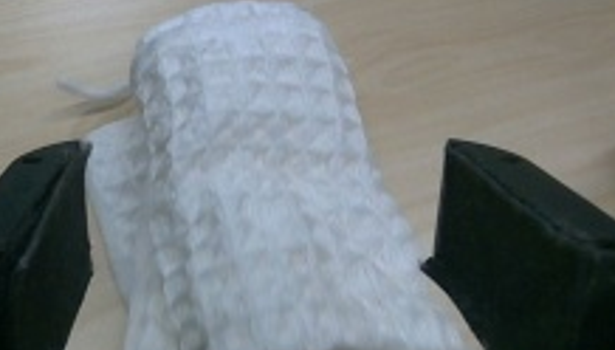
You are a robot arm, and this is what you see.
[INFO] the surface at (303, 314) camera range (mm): 152
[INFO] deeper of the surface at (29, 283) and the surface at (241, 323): surface at (241, 323)
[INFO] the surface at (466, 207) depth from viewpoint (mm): 96
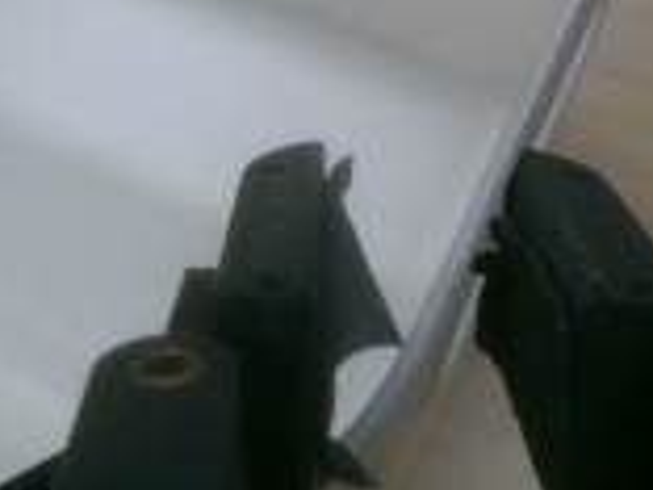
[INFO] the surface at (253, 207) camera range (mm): 89
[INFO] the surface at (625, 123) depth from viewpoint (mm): 270
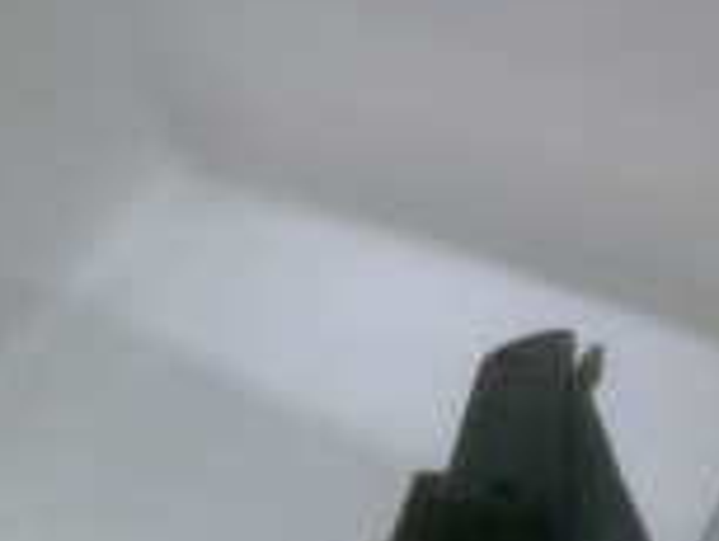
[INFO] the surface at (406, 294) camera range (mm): 291
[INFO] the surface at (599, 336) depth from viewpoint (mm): 264
